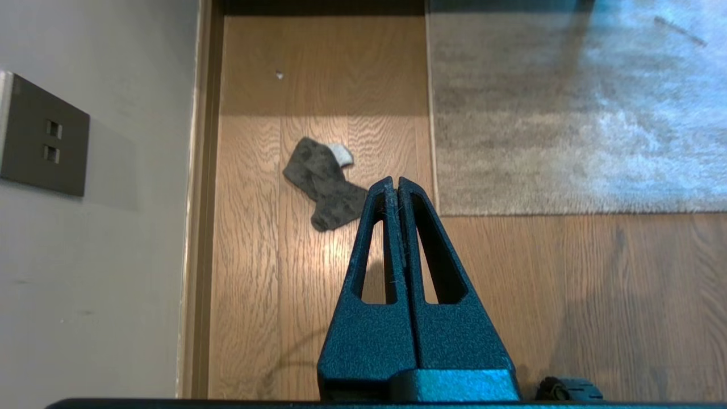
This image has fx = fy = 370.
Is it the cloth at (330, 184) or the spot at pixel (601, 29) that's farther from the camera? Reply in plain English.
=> Looking at the cloth at (330, 184) and the spot at pixel (601, 29), the one further back is the spot at pixel (601, 29).
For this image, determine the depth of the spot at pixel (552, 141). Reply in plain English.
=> The estimated depth of the spot at pixel (552, 141) from the camera is 27 inches.
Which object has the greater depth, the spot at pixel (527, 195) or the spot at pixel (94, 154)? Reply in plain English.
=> Of the spot at pixel (527, 195) and the spot at pixel (94, 154), the more remote from the camera is the spot at pixel (527, 195).
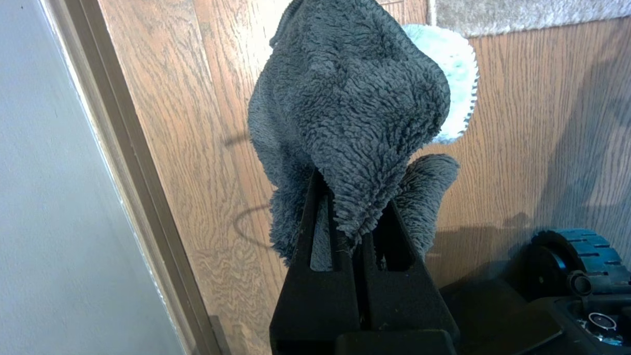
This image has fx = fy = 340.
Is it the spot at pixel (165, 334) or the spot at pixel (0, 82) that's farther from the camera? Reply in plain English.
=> Looking at the spot at pixel (165, 334) and the spot at pixel (0, 82), the one further back is the spot at pixel (165, 334).
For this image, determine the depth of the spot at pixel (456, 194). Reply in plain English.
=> The estimated depth of the spot at pixel (456, 194) from the camera is 20 inches.
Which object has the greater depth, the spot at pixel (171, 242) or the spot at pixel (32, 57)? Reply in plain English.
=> Of the spot at pixel (171, 242) and the spot at pixel (32, 57), the more remote from the camera is the spot at pixel (171, 242).
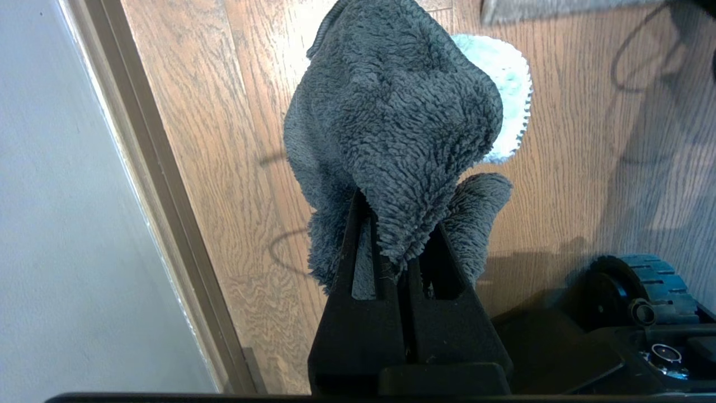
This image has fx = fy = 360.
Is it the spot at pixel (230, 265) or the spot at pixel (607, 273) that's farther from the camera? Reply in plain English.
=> Looking at the spot at pixel (230, 265) and the spot at pixel (607, 273), the one further back is the spot at pixel (230, 265).
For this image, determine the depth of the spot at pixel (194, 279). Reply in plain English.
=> The estimated depth of the spot at pixel (194, 279) from the camera is 20 inches.
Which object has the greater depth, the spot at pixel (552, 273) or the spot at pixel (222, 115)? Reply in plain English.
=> Of the spot at pixel (552, 273) and the spot at pixel (222, 115), the more remote from the camera is the spot at pixel (552, 273).
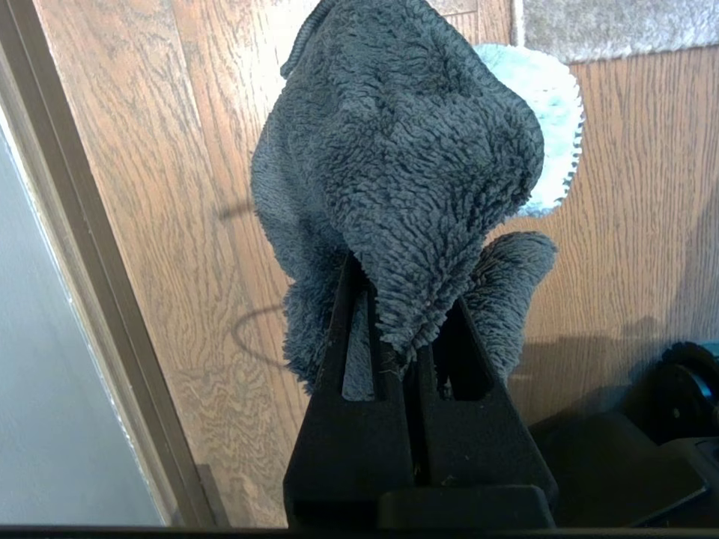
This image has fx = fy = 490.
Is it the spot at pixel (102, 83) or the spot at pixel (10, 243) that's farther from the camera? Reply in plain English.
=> Looking at the spot at pixel (102, 83) and the spot at pixel (10, 243), the one further back is the spot at pixel (102, 83).
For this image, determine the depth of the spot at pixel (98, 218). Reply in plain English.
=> The estimated depth of the spot at pixel (98, 218) from the camera is 19 inches.
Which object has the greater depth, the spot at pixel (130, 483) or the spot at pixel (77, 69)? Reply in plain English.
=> Of the spot at pixel (130, 483) and the spot at pixel (77, 69), the more remote from the camera is the spot at pixel (130, 483).
